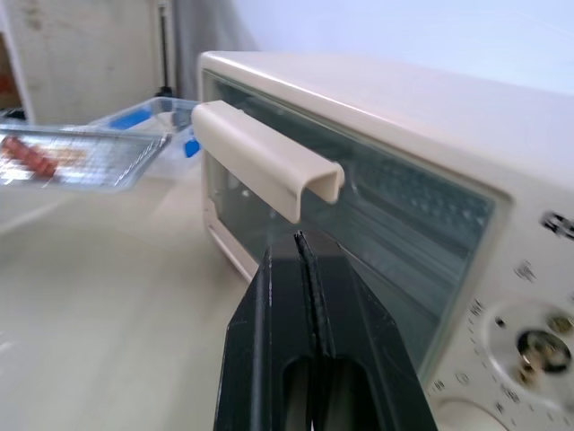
To grasp the handle at (273, 165), what opening width is needed? ~3.4 cm.
How far does the handle at (273, 165) lie from the point of view of this shot? ~17.4 cm.
